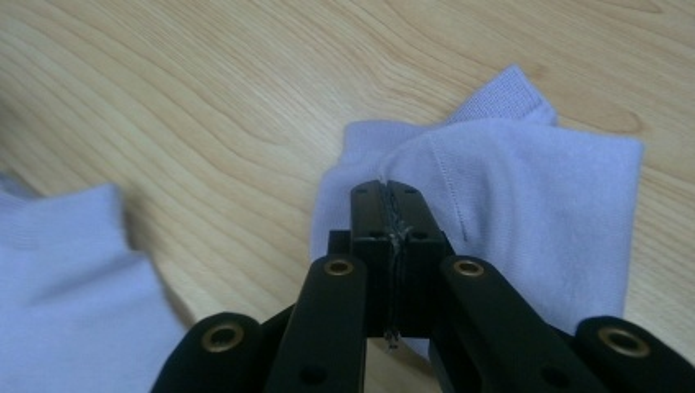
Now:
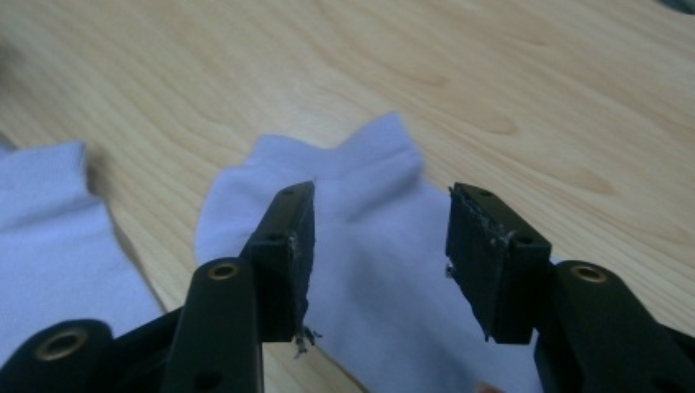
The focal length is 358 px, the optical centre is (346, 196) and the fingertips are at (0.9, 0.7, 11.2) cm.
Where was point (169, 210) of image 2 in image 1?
[227, 261]
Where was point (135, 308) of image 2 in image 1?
out of view
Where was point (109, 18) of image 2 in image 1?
[125, 22]
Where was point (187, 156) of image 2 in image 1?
[240, 189]
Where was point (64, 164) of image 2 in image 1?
[97, 215]
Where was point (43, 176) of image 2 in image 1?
[74, 231]
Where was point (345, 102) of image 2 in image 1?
[423, 106]
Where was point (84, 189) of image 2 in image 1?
[123, 245]
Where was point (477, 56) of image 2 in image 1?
[578, 35]
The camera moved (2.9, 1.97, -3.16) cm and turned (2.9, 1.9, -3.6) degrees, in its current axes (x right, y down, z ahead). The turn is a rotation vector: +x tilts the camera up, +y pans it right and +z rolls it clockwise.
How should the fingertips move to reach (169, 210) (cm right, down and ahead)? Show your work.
Match in image 1: (227, 261)
Lens distortion: small
Corrected for the turn = (227, 261) rotated by (-2.9, -1.9, 3.6) degrees = (208, 273)
Parallax in y = 273 − 210 = 63 px
Pixels from centre = 273 − 196 = 77 px
Depth = (focal length × move down − pixels from centre × move ahead) / parallax = (358 × 1.97 − 77 × (-3.16)) / 63 = (705.26 − (-243.32)) / 63 = 948.58 / 63 = 15.1 cm
Right of the camera = (x − centre x) × depth / focal length = (169 − 346) × 15.1 / 358 = -7.5 cm
Down from the camera = (y − centre y) × depth / focal length = (210 − 196) × 15.1 / 358 = 0.6 cm
From the fingertips = (right, down, depth) − fingertips = (-7.5, 0.6, 15.1) − (0.9, 0.7, 11.2) = (-8.4, -0.1, 3.9) cm
Would the fingertips close on that exact spot? no
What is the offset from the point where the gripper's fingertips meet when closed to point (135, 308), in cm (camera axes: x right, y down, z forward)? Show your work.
Match in image 1: out of view, so can't triangulate
Depth by eye ≈ 13.1 cm
Right of the camera = (x − centre x) × depth / focal length = (135 − 346) × 13.1 / 358 = -7.7 cm
Down from the camera = (y − centre y) × depth / focal length = (308 − 196) × 13.1 / 358 = 4.1 cm
From the fingertips = (right, down, depth) − fingertips = (-7.7, 4.1, 13.1) − (0.9, 0.7, 11.2) = (-8.6, 3.4, 1.9) cm
Would the fingertips close on that exact spot? no
